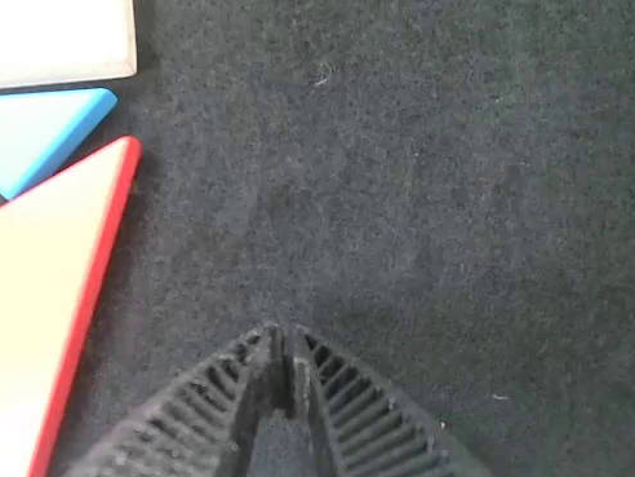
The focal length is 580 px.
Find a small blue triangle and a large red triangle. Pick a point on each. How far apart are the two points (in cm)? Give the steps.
Small blue triangle: at (13, 135), depth ≈ 13.5 cm
Large red triangle: at (5, 309), depth ≈ 13.4 cm
Difference in the image plane ≈ 4.0 cm
Depth difference = 13.5 − 13.4 = 0.1 cm
Distance = √(difference in the image plane² + depth difference²) = √(4.0² + 0.1²) = 4.0 cm
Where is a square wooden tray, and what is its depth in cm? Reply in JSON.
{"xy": [20, 23], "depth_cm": 14.1}
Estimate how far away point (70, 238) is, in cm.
13.5
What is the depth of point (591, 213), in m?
0.136
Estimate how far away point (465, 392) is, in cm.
13.2
